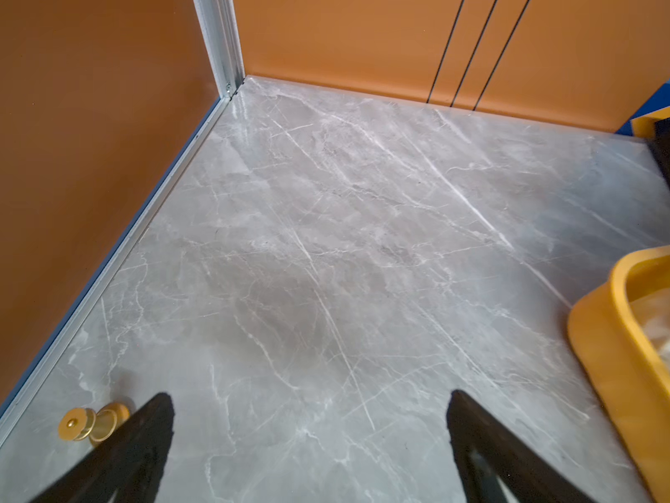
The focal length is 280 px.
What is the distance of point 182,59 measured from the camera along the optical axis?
37.5 cm

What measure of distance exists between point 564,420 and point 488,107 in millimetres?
409

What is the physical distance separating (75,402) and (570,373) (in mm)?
410

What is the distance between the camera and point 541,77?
0.417 metres

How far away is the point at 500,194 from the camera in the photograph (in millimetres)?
354

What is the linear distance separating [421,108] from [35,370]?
535 mm

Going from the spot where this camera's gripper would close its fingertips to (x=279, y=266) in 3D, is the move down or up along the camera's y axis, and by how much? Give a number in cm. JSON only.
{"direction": "up", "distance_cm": 3.5}

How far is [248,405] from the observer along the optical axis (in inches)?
8.77

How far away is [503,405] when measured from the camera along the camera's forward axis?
23.9cm

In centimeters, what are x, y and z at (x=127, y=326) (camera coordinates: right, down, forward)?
(-19.2, 6.4, 24.4)

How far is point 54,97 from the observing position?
230mm

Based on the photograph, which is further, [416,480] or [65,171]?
[65,171]

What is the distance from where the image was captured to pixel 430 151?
0.384 metres

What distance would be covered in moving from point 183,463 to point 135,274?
16.8 cm

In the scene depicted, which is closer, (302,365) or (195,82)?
(302,365)

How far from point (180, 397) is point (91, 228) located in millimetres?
209

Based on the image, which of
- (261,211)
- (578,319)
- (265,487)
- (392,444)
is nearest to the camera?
(265,487)

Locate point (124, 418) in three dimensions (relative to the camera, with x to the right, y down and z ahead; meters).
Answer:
(-0.162, 0.120, 0.205)

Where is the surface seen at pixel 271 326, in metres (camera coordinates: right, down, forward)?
(-0.059, 0.064, 0.254)

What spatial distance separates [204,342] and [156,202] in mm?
180

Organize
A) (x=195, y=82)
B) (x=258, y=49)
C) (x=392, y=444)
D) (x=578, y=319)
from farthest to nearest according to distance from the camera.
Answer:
1. (x=258, y=49)
2. (x=195, y=82)
3. (x=578, y=319)
4. (x=392, y=444)

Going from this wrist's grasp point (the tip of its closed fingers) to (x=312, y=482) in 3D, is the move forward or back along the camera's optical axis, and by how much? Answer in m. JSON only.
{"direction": "forward", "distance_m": 0.107}

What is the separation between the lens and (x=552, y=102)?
0.442 metres

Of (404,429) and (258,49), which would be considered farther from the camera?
(258,49)

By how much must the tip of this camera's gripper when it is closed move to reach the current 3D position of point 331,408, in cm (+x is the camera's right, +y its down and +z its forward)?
(0.4, 6.8, 13.2)

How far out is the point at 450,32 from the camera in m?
0.393

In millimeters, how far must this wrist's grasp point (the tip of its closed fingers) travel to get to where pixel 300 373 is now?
151
